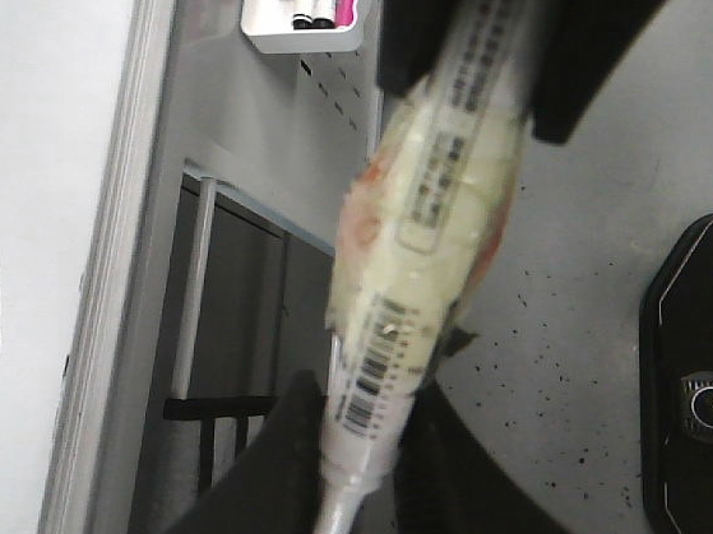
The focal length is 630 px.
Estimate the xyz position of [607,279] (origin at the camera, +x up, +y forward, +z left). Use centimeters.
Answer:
(-1.9, 97.8, -39.0)

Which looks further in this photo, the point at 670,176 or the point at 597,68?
the point at 670,176

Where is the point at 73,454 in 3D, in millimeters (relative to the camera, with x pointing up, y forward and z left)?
(-75, 259, 113)

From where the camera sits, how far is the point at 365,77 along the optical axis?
0.691 meters

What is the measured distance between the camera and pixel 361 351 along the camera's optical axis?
0.094 metres

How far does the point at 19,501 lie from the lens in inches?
9.70

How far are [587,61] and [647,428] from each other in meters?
0.901

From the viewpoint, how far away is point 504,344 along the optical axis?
1009 millimetres

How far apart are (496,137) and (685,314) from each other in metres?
0.862

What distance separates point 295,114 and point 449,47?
453 mm

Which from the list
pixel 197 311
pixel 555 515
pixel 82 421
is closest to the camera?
pixel 82 421

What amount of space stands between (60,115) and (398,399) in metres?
0.228

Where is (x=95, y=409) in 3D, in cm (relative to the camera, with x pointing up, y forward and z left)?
(-5.8, 26.3, 10.7)

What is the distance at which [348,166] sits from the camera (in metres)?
0.635

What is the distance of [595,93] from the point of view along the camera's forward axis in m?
0.076

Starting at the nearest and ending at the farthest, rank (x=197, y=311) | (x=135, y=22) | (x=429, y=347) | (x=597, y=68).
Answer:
(x=597, y=68)
(x=429, y=347)
(x=135, y=22)
(x=197, y=311)

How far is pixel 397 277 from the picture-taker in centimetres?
8.9

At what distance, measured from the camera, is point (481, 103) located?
0.079 meters

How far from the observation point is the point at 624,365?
3.102 feet

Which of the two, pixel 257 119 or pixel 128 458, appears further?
pixel 257 119

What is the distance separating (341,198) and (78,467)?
0.396m

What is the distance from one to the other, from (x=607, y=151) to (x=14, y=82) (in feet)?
3.108

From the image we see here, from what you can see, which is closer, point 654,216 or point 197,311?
point 197,311
